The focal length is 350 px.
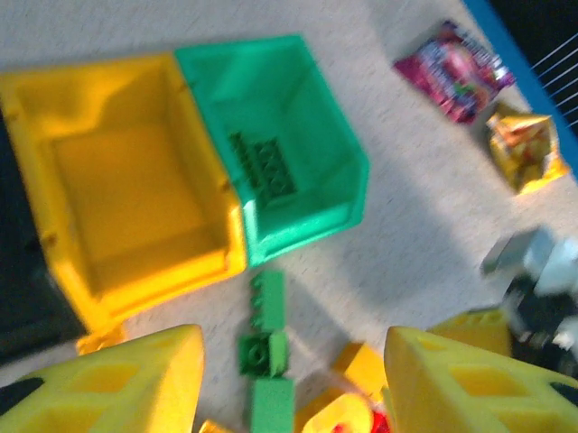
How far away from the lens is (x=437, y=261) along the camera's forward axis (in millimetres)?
385

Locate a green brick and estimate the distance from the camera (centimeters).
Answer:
(263, 167), 33.5 centimeters

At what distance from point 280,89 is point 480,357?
34.3 cm

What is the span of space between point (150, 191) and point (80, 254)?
83 millimetres

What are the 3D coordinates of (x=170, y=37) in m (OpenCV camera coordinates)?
(-0.127, -0.192, 0.374)

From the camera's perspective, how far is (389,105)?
43.7cm

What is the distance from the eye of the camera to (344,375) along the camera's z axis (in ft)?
0.953

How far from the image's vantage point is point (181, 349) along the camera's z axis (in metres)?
0.077

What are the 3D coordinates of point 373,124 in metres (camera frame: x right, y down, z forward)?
(0.101, -0.110, 0.420)

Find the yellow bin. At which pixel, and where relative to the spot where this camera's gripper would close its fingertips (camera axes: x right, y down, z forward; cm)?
(126, 198), offset (-14.2, -4.9, 21.1)

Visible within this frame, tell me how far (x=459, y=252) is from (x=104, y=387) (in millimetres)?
401

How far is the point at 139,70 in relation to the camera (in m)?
0.270

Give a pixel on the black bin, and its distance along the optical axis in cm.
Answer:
(16, 288), 22.4 cm

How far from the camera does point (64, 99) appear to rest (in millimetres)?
266

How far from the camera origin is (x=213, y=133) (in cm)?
26.4

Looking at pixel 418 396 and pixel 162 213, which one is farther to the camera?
pixel 162 213

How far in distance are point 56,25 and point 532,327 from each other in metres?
0.449

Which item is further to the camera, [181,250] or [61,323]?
[181,250]

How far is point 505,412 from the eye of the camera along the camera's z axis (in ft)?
0.183

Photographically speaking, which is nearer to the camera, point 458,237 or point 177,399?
point 177,399
